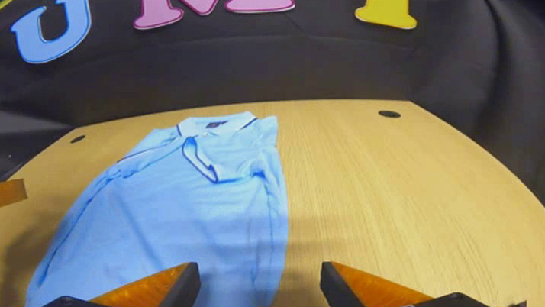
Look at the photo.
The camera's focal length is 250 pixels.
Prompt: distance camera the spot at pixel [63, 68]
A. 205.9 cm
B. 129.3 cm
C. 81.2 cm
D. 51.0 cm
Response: D.

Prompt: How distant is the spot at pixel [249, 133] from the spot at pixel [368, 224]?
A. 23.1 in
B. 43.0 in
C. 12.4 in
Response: C.

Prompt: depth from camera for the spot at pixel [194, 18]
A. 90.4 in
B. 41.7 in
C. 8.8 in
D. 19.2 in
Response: D.

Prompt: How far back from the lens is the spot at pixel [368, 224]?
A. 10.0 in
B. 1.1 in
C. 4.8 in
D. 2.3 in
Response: A.

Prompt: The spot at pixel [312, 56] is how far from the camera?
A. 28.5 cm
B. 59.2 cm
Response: B.

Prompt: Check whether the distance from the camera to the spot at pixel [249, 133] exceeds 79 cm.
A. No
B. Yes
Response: A.

